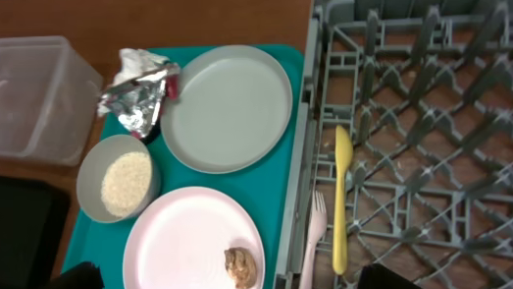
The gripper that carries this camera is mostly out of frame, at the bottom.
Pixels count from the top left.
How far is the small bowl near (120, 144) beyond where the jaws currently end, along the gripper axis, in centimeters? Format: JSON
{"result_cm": 34.7}
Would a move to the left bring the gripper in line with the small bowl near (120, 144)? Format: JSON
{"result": true}
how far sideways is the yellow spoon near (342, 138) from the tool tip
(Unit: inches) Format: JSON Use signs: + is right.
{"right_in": 4.8}
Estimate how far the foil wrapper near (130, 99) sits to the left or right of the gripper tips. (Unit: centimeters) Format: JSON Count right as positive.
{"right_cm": -14.5}
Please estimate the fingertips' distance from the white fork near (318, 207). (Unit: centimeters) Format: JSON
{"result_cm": 26.5}
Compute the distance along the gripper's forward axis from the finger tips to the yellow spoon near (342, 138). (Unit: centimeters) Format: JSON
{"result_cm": 25.6}
